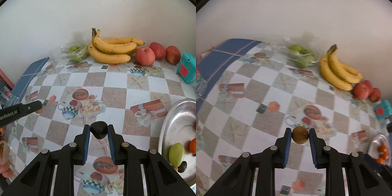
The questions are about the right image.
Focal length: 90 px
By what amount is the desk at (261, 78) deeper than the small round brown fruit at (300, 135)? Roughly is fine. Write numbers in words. One hundred fifty-two millimetres.
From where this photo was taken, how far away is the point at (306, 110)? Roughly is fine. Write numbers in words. Two hundred forty-seven millimetres.
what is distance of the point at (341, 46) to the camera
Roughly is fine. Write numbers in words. Three hundred thirty-one millimetres.
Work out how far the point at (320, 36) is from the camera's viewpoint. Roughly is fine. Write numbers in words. Three hundred thirty-two millimetres.
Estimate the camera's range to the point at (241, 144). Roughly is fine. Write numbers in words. One hundred sixty-two millimetres.
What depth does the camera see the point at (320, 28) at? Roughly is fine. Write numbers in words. Three hundred three millimetres.
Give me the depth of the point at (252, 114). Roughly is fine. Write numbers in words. Two hundred six millimetres.
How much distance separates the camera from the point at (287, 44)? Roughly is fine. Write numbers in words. Three hundred sixty-eight millimetres.
